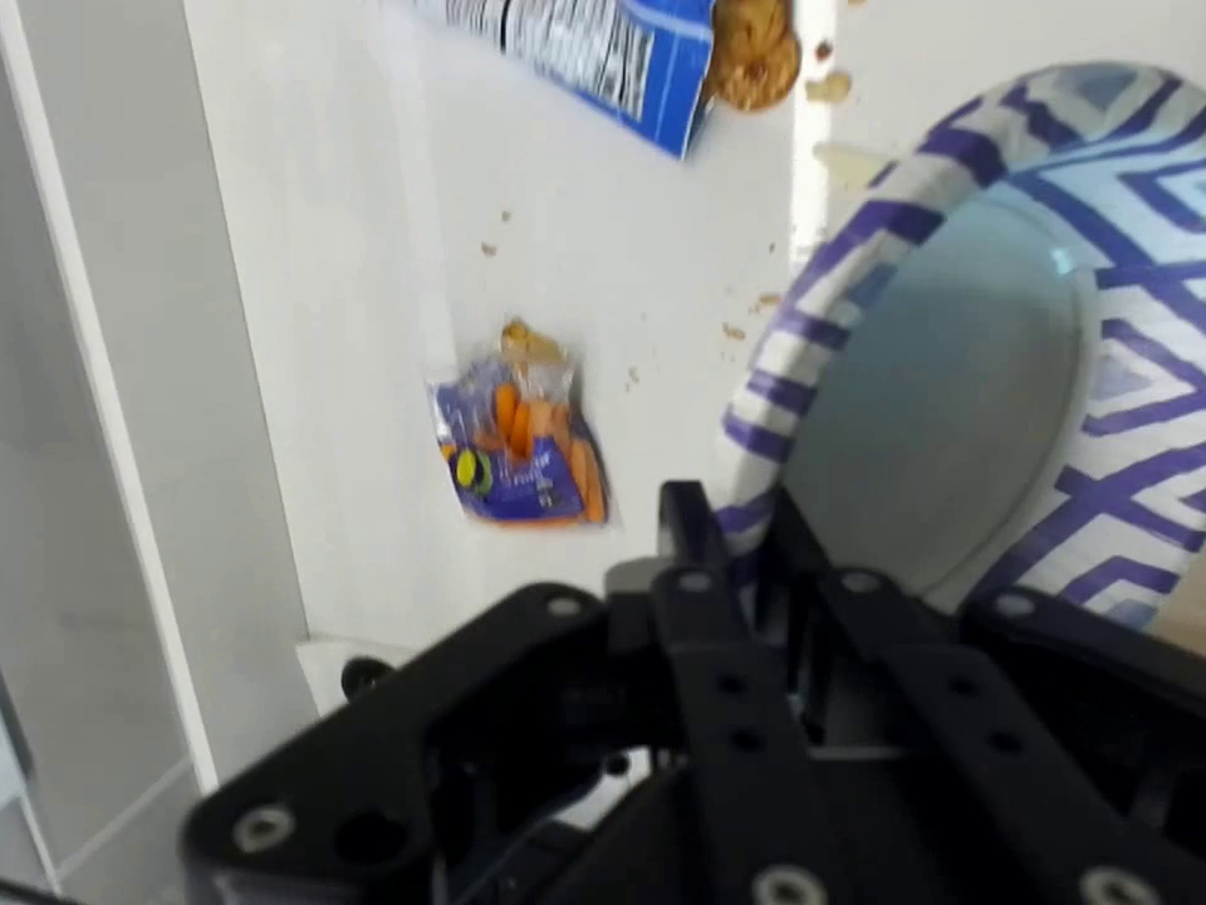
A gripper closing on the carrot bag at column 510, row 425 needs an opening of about 73 mm.
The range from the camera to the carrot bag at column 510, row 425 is 471 mm.
